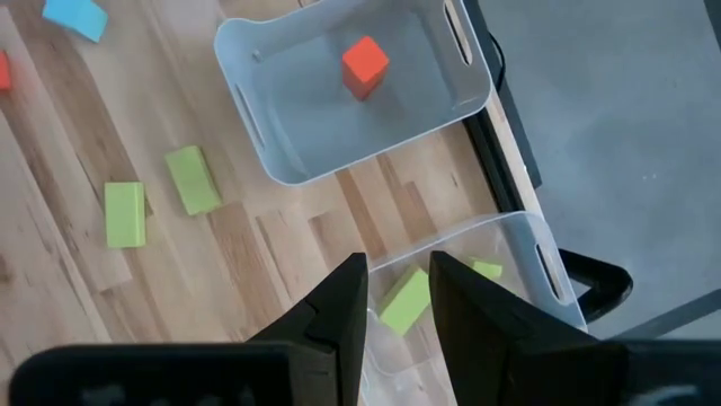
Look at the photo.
If a text caption were centered exactly between the lime green bar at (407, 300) and the blue block at (83, 17), on which side of the caption would the blue block at (83, 17) be: left or right? Answer in JSON.
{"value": "left"}

If the green block at (186, 162) were moved across to the opposite side of the gripper, which way would it go in the image, left or right? Answer in JSON.
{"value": "right"}

Were the photo printed and hung upside down on a wall, which of the green block at (186, 162) or the red-orange cube at (366, 61) would be seen nearer the floor? Answer in JSON.
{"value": "the red-orange cube"}

Judging by the camera image, is 'the gripper is not to the right of the blue block at (83, 17)' false or true? Answer in JSON.
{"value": "false"}

Numbering them 1 and 2 from the left in this photo, which gets number 1, the lime green bar or the green block at (186, 162)? Answer in JSON.
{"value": "the green block"}

